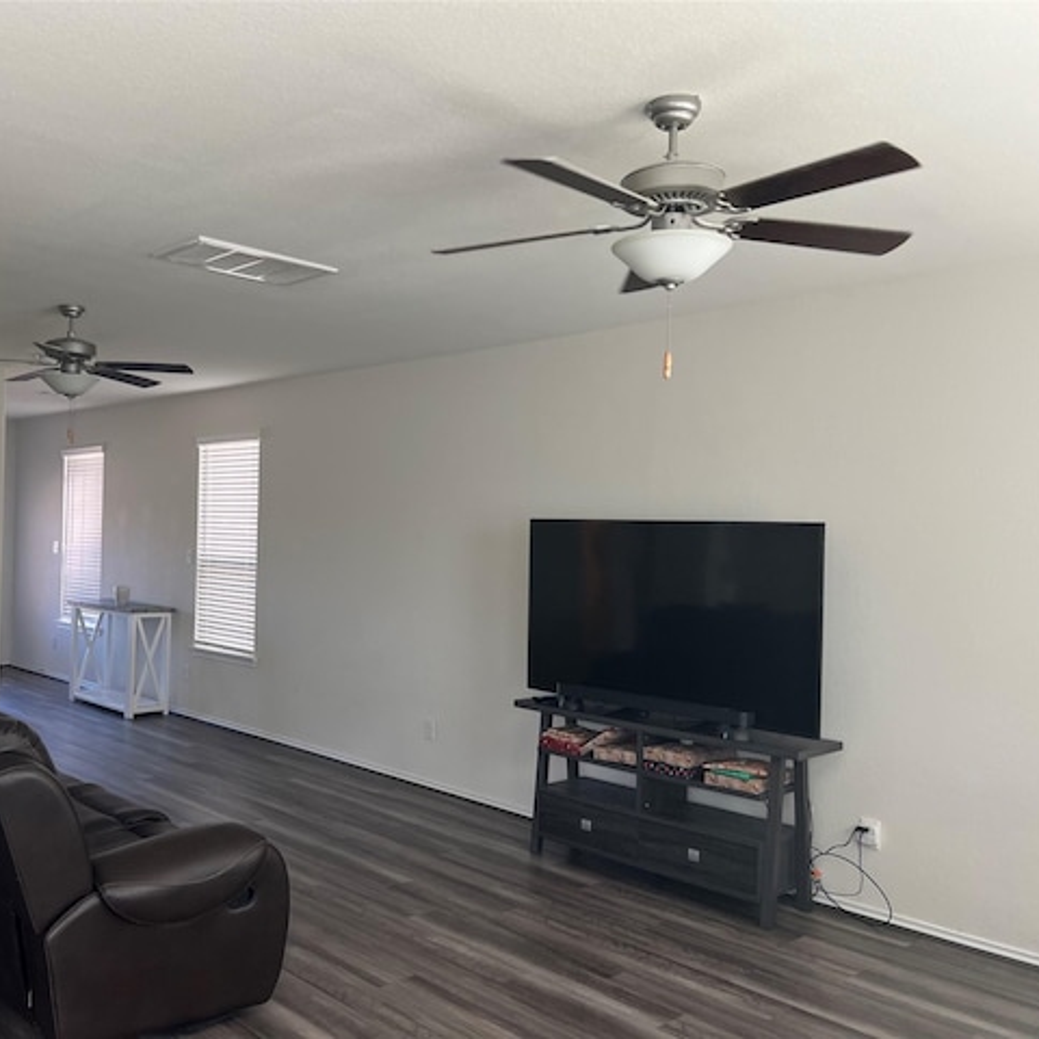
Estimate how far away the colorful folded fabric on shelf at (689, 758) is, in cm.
446.1
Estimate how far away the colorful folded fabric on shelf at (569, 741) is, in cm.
487.9
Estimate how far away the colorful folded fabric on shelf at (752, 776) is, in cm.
425.4
